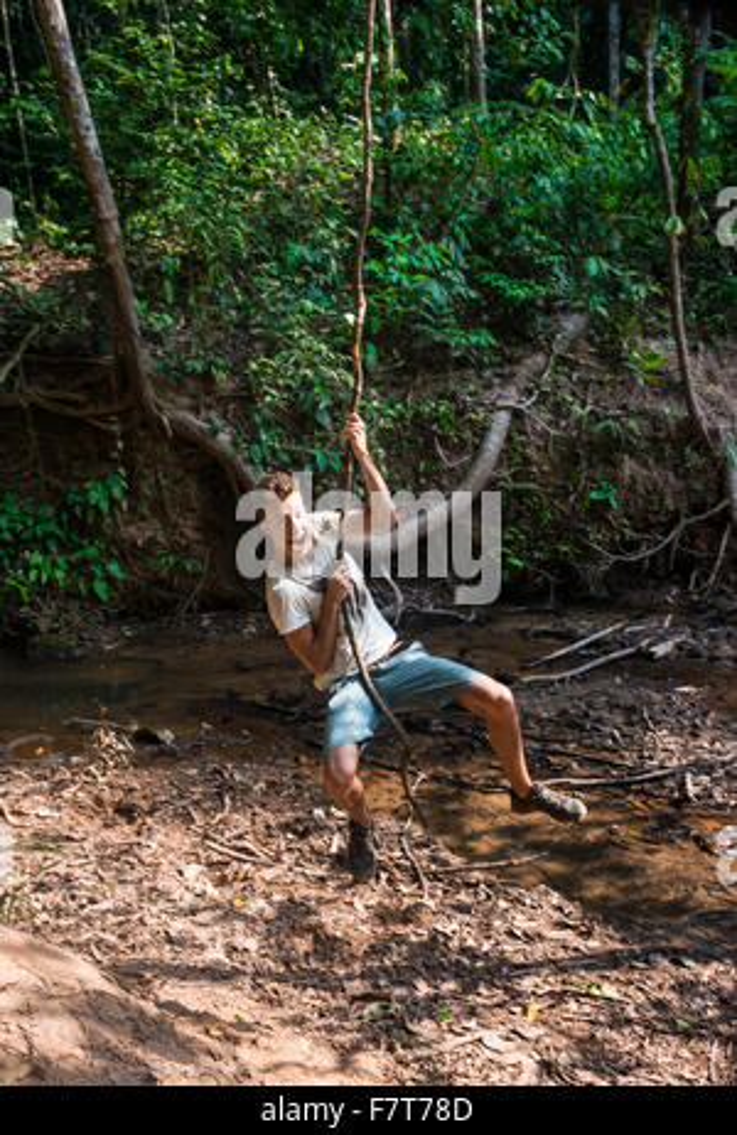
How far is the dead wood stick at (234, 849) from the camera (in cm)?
344.5
